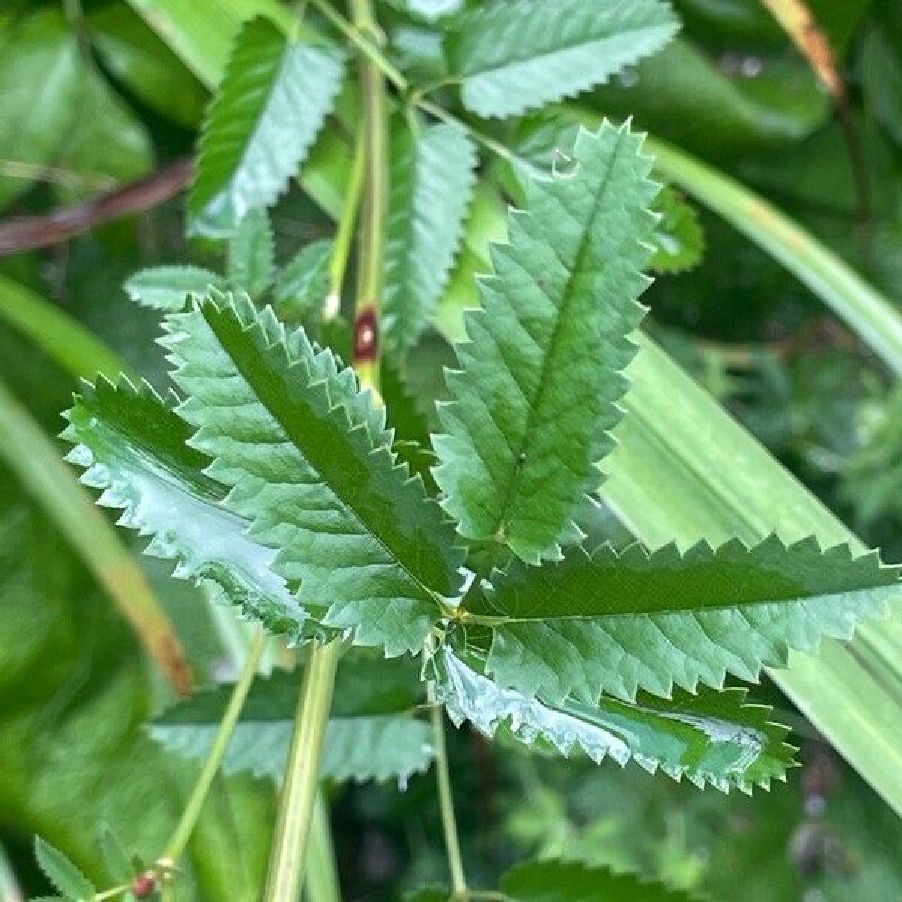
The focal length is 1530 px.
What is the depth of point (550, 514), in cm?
14.3
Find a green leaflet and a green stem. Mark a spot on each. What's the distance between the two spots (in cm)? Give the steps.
Green leaflet: pixel (549, 352), depth ≈ 14.1 cm
Green stem: pixel (302, 777), depth ≈ 16.3 cm
Difference in the image plane ≈ 5.0 cm
Depth difference = 16.3 - 14.1 = 2.2 cm
Straight-line distance = √(difference in the image plane² + depth difference²) = √(5.0² + 2.2²) = 5.5 cm
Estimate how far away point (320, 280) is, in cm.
20.3
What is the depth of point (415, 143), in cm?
21.1
